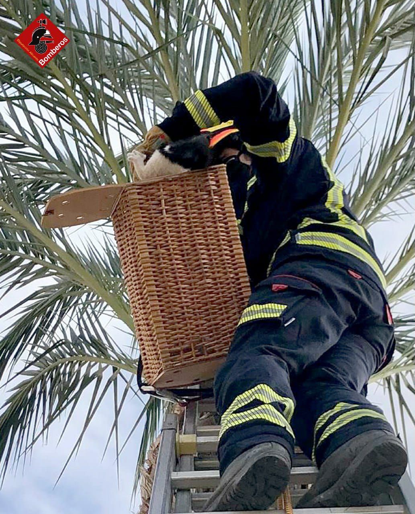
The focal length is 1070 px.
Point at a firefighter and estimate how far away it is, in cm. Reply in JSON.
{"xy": [293, 312], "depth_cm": 276.9}
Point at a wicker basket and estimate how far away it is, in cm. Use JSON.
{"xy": [182, 273], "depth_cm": 301.7}
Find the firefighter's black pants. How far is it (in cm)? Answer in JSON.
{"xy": [304, 361], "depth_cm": 274.9}
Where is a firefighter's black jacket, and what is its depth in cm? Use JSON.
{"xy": [279, 181], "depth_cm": 314.8}
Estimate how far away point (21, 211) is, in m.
4.324
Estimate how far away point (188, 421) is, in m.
3.458
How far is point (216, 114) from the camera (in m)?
2.980
